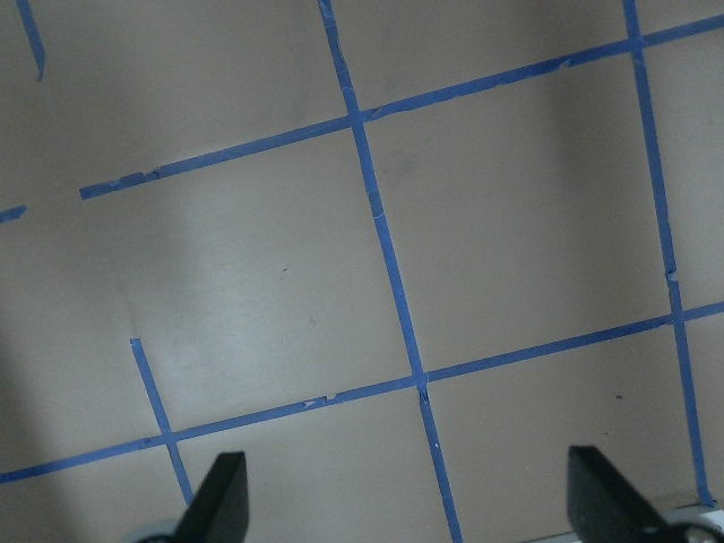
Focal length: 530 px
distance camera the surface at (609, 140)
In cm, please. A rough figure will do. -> 45 cm.
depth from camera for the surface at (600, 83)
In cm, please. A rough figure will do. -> 44 cm.
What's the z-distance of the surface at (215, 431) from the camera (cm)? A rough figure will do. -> 50 cm.
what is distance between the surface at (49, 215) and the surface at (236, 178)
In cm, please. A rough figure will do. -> 17 cm.
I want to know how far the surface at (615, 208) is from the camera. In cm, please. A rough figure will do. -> 46 cm.
